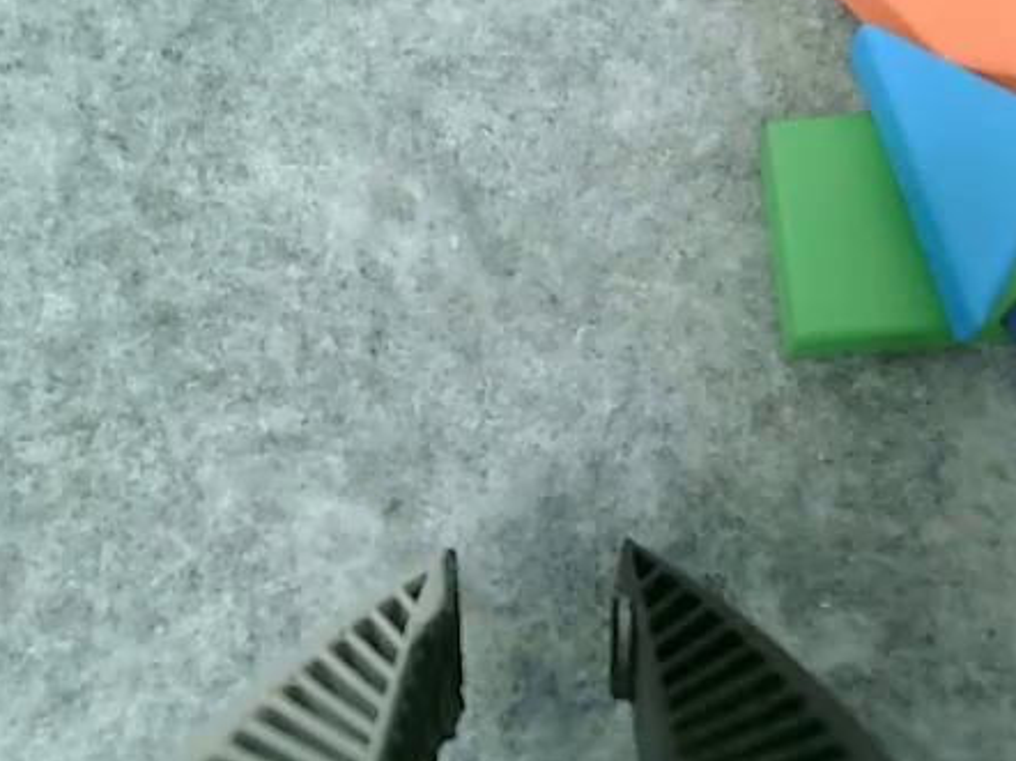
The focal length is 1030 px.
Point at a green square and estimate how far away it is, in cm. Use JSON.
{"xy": [856, 290], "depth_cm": 14.1}
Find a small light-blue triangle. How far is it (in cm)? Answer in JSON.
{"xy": [978, 152], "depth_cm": 13.7}
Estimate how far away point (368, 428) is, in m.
0.151
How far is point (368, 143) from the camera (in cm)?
16.2
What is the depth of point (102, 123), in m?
0.166
